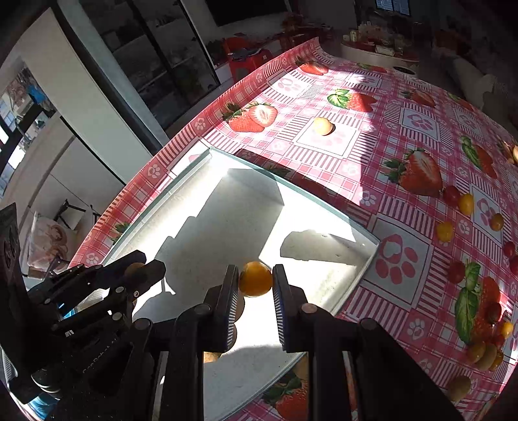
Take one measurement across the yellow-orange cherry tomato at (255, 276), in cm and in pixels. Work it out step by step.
True size ≈ 2.3 cm
Edges: (255, 260), (255, 297)
Size in the image = 297 - 260 = 37 px
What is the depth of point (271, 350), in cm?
13.2
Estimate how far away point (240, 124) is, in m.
0.28
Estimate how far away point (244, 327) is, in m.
0.15
